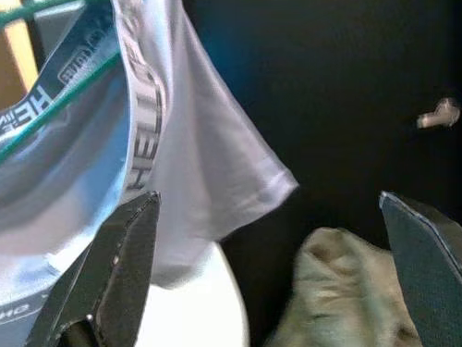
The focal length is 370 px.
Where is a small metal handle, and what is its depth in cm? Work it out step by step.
Position in the image: (436, 115)
Opposite edges: (423, 129), (458, 103)
Apparent size = sqrt((458 - 423)^2 + (129 - 103)^2) = 44 px
Actual size ≈ 11.6 cm
Depth = focal length * actual size / apparent size = 370 * 11.6 / 44 = 97.5 cm
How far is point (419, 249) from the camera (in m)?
0.089
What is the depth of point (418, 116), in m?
1.009
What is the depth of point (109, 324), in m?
0.070
